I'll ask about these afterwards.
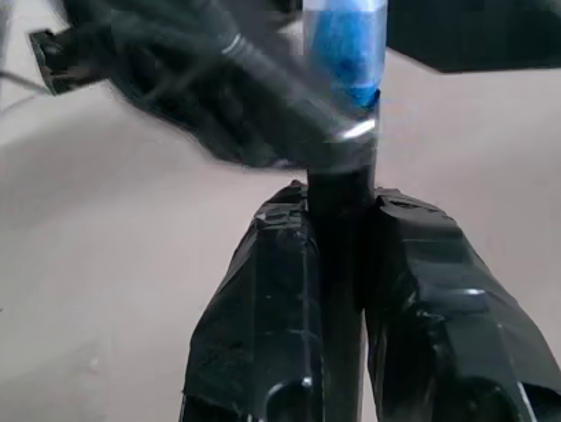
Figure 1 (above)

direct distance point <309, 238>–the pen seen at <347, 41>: 1 in
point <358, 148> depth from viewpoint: 3 in
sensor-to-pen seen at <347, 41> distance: 3 in
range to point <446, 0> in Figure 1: 4 in
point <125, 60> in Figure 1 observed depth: 4 in
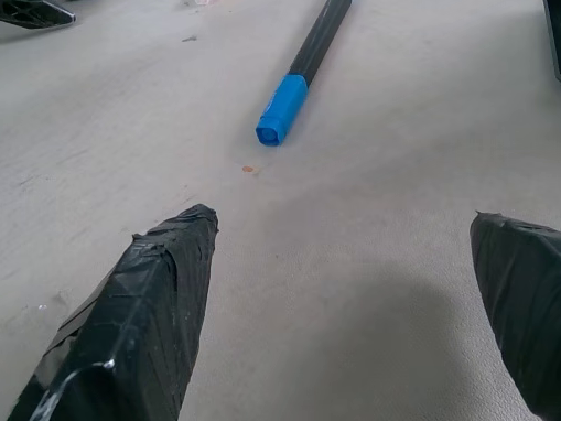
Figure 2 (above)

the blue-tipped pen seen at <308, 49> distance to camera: 7 in
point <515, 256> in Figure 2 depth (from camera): 3 in
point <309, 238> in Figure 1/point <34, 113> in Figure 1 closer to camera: point <309, 238> in Figure 1
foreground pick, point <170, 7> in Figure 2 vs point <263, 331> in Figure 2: point <263, 331> in Figure 2
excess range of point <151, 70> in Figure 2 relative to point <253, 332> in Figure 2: 4 in
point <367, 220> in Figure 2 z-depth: 5 in
